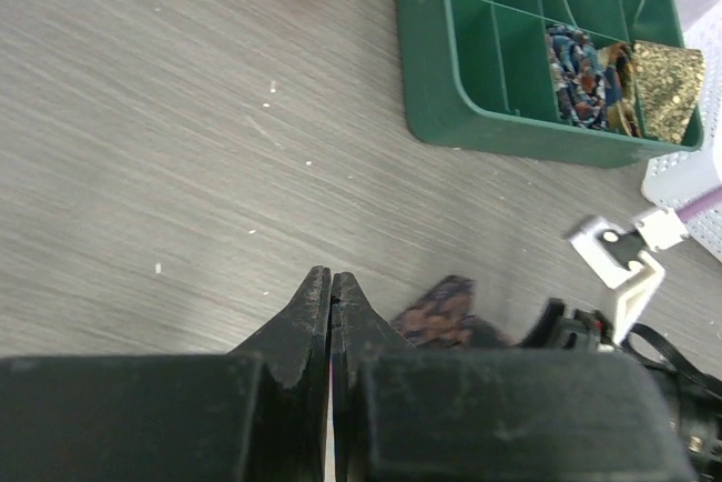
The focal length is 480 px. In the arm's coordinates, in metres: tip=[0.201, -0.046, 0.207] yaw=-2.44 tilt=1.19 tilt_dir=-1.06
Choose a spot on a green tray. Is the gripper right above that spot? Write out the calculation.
Green tray: at (479, 3)
Where the gripper would land: (209, 324)
Offset right in the picture ~ 0.191 m
Offset up in the picture ~ 0.265 m
Picture right, in the arm's axes = (cos(yaw), sin(yaw)) = (cos(-2.44), sin(-2.44)) = (-0.764, -0.645)
Picture up, in the arm's axes = (-sin(yaw), cos(yaw)) = (0.645, -0.764)
Move = offset right * picture right + offset up * picture up = 0.191 * (-0.764, -0.645) + 0.265 * (0.645, -0.764) = (0.025, -0.326) m
Target = tip + move = (0.201, -0.046) + (0.025, -0.326) = (0.226, -0.372) m
Length of the move = sqrt(0.025**2 + (-0.326)**2) = 0.327 m
Lined up (within 0.02 m)? 0.327 >= 0.02, so no
